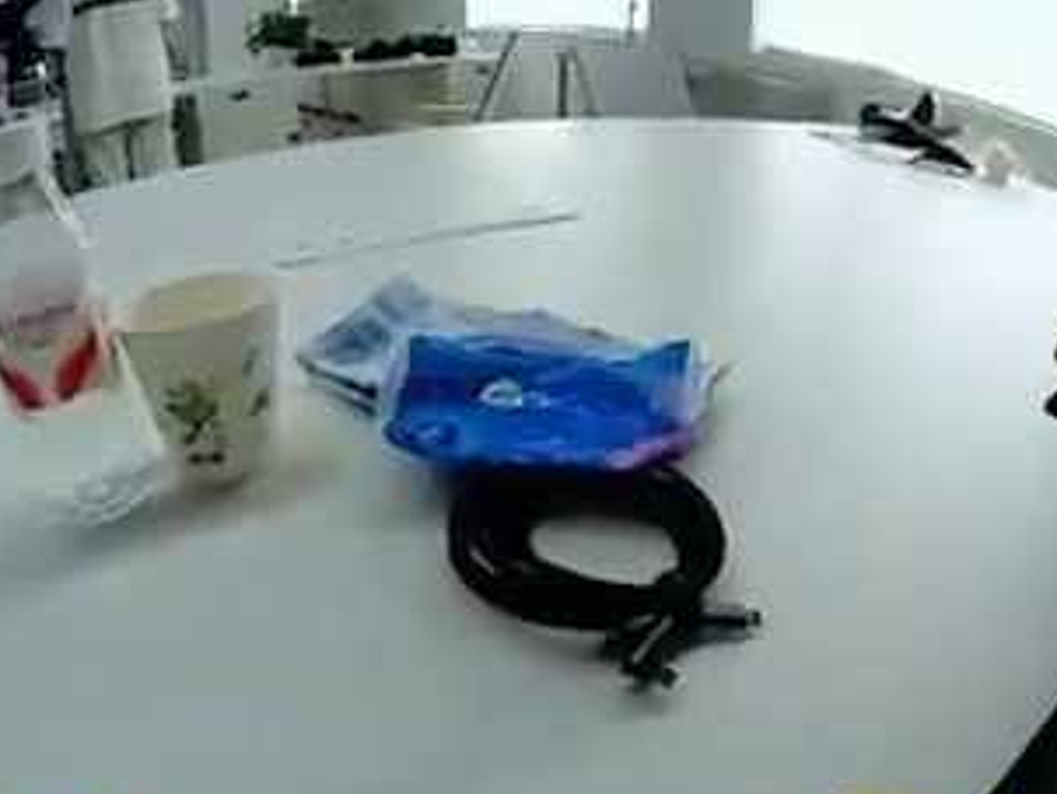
**Question:** wondering how long the blue plastic packet located at <470, 397> is
**Answer:** Approx. 13.5 cm

**Question:** Farther one, the blue plastic packet located at <470, 397> or the paper cup located at <197, 334>?
**Answer:** The blue plastic packet

